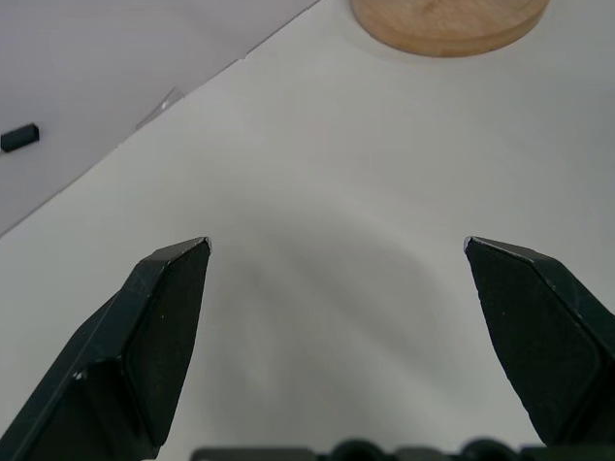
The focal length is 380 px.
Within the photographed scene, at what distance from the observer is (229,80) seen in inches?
10.62

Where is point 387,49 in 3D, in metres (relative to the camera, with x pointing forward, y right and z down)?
(0.262, 0.055, -0.124)

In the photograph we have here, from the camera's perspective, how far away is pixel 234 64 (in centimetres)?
28.0

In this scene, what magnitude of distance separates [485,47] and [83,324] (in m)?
0.27

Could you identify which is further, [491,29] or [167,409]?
[491,29]

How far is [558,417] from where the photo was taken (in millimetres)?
68

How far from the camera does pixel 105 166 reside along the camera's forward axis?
0.25 meters

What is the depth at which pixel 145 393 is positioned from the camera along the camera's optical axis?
6.4 cm

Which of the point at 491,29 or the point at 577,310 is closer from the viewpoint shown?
the point at 577,310

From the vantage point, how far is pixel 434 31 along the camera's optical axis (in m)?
0.25

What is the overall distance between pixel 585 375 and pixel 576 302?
1.2 centimetres

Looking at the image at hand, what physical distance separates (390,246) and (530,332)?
0.333ft

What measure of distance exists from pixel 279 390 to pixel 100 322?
0.10m

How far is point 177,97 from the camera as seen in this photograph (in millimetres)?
274

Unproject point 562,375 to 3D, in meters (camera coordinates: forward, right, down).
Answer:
(0.067, 0.045, 0.026)

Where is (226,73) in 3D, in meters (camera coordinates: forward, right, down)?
(0.273, -0.058, -0.113)

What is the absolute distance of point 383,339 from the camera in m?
0.15

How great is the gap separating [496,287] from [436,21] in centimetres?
23.2

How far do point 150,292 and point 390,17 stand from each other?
27.0cm

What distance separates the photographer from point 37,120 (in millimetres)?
282

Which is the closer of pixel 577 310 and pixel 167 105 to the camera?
pixel 577 310
